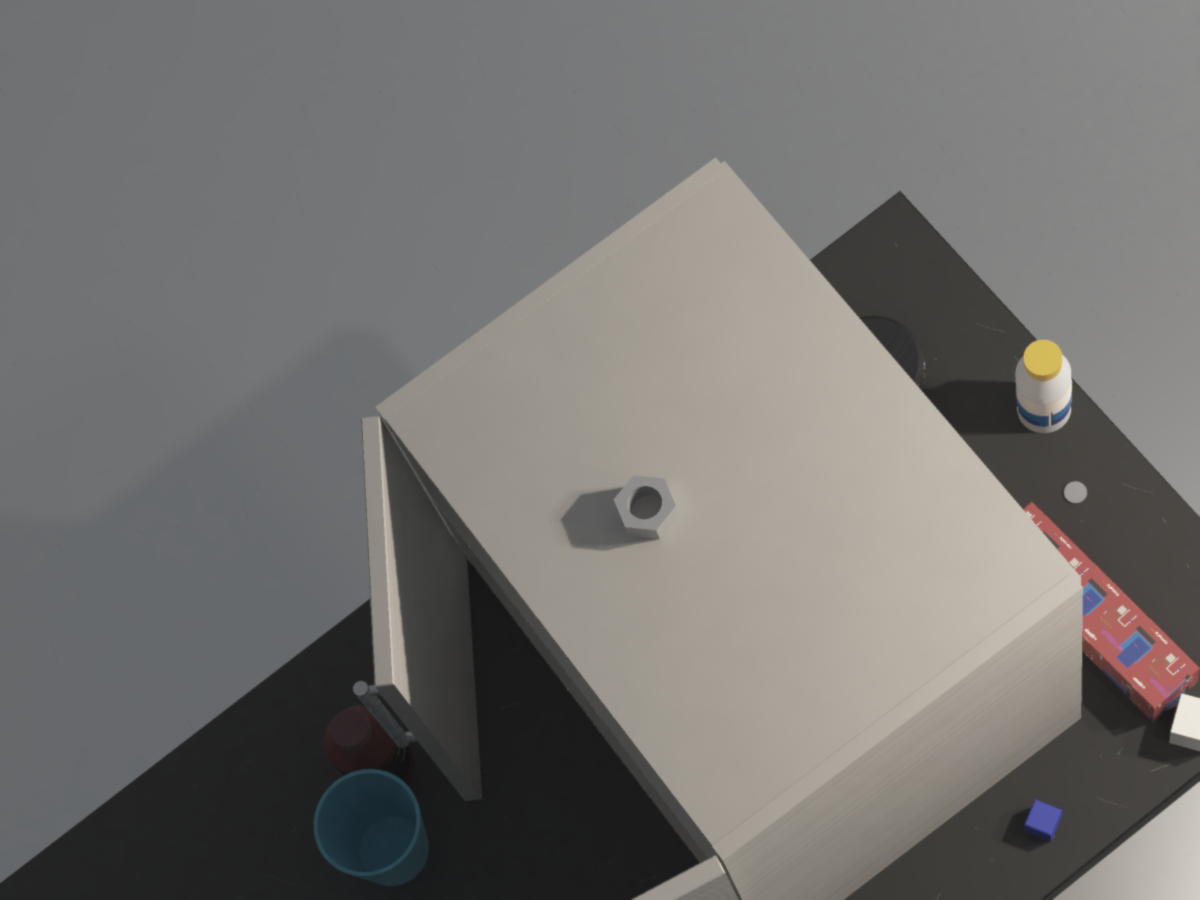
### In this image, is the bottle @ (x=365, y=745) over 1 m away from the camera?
Yes

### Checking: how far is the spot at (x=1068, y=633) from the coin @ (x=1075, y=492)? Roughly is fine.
0.3 m

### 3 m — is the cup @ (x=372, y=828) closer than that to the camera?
Yes

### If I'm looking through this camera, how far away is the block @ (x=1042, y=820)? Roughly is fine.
2.4 m

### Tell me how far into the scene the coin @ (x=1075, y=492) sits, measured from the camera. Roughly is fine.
2.5 m

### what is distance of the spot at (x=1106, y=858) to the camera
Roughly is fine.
3.1 m

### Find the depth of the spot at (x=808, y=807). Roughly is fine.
2.1 m

